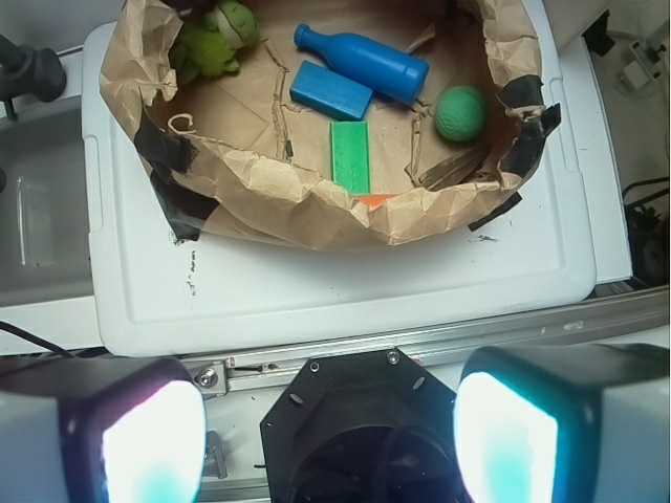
Operator: Depth estimate for the point at (173, 50), please. Use mm. Just the number.
Robot: 256
Operator: Where in the image do you see a ball, and how far from the camera (in mm)? Don't guess: give null if it isn't shown.
Robot: (460, 112), 248 mm
